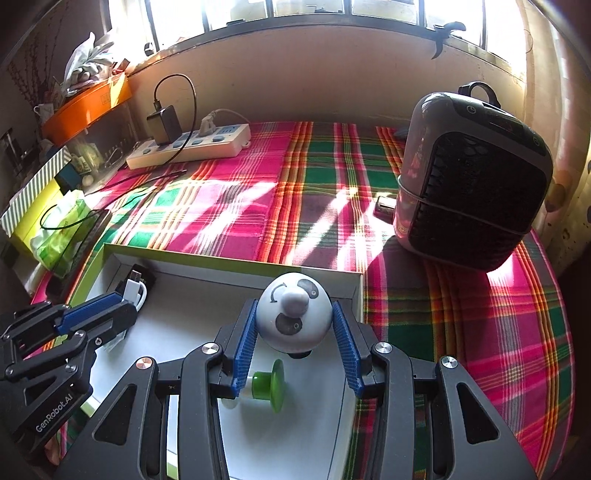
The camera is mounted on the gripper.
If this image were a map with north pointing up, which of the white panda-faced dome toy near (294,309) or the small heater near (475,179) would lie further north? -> the small heater
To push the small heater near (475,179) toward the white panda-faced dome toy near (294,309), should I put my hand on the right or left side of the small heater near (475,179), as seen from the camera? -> right
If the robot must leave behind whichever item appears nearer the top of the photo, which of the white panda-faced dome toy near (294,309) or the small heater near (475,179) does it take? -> the white panda-faced dome toy
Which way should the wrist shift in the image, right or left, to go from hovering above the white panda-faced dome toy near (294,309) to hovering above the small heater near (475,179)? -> right
